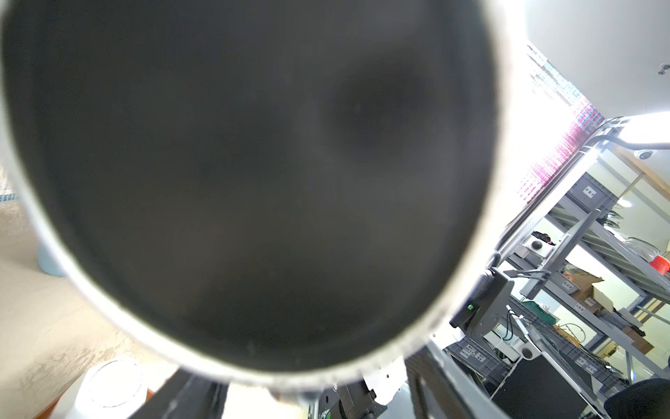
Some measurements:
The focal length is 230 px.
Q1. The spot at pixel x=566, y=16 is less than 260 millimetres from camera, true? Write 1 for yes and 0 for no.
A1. 0

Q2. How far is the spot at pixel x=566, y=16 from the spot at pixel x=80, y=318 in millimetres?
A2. Approximately 1143 millimetres.

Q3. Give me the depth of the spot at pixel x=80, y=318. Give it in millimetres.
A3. Maybe 374 millimetres.

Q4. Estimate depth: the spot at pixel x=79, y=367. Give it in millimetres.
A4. I'd estimate 330 millimetres.

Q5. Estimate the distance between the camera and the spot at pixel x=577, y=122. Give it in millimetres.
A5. Estimated at 626 millimetres.

